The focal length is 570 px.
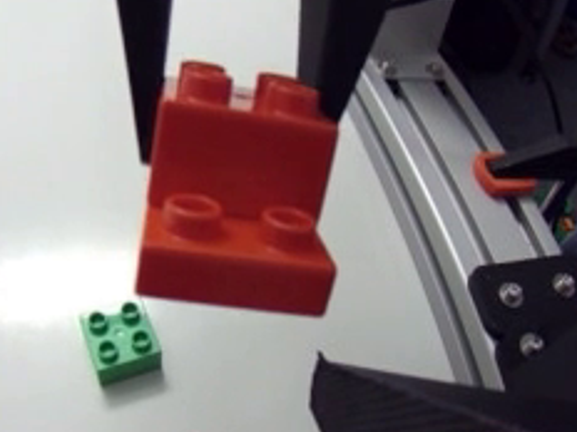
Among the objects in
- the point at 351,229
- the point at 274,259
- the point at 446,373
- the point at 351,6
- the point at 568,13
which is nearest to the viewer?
the point at 274,259

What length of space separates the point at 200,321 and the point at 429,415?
217mm

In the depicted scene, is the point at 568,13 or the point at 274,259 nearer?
the point at 274,259

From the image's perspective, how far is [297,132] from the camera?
0.313 ft

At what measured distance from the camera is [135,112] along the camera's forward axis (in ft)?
0.360

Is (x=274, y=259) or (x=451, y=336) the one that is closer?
(x=274, y=259)

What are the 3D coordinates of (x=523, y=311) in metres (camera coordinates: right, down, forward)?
(0.120, 0.045, 0.263)

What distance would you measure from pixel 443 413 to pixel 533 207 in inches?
11.22

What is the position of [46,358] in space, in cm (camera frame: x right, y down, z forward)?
(-11.5, 7.0, 25.0)

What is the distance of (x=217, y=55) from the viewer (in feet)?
1.402

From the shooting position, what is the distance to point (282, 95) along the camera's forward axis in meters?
0.098

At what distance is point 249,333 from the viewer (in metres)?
0.281

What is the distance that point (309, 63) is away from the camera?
12.5 centimetres

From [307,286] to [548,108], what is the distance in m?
1.892

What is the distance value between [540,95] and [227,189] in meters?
1.934

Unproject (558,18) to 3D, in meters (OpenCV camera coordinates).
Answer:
(0.943, -0.640, 1.669)

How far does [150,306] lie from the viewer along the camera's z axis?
0.919ft

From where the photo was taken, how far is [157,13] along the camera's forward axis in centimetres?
10.4

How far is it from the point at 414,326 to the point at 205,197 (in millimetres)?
235

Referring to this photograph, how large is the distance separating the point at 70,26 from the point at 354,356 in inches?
13.67

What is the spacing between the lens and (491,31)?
5.505 feet

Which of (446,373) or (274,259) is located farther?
(446,373)

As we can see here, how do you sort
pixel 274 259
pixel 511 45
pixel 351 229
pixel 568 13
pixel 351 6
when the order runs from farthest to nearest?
pixel 568 13 → pixel 511 45 → pixel 351 229 → pixel 351 6 → pixel 274 259
